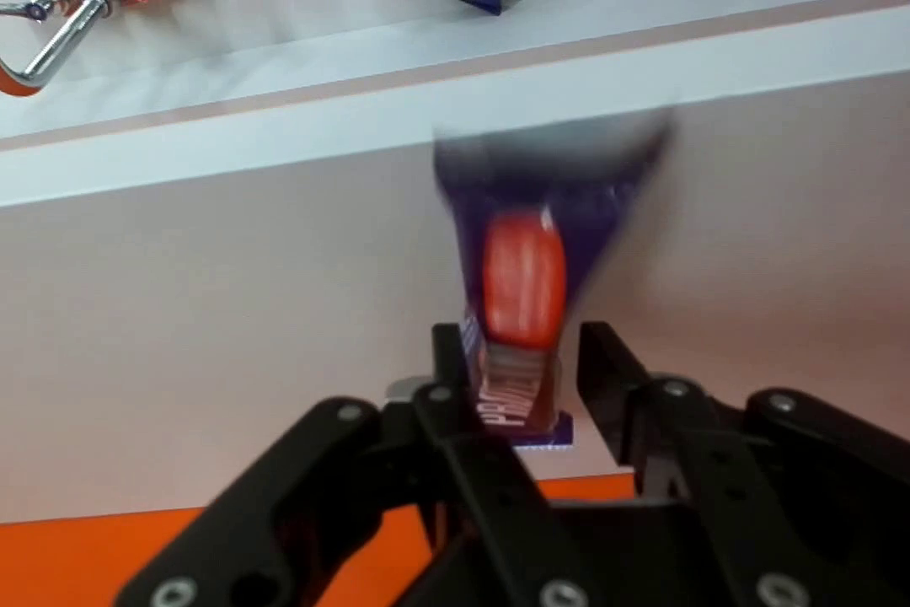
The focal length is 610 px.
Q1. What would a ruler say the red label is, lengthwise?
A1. approx. 1.3 inches

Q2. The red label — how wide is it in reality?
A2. approx. 0.8 inches

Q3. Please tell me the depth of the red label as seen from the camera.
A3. approx. 5.8 inches

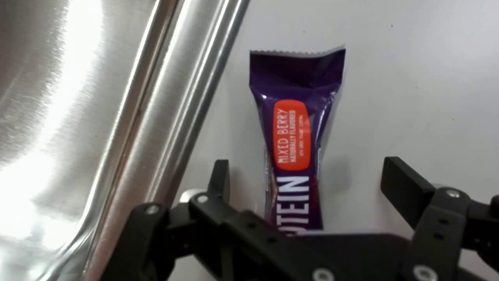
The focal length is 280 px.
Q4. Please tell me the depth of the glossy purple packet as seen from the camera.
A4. approx. 5.8 inches

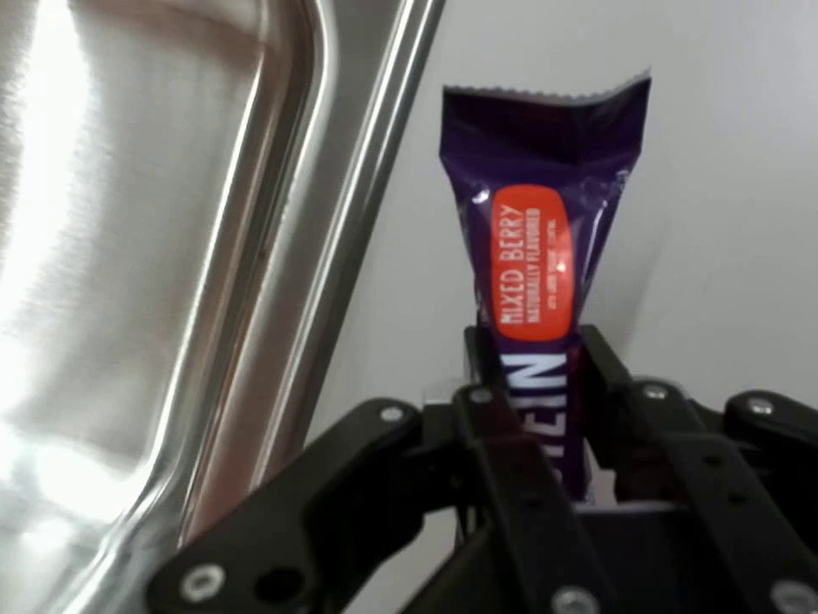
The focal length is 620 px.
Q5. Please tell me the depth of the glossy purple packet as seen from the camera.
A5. approx. 5.8 inches

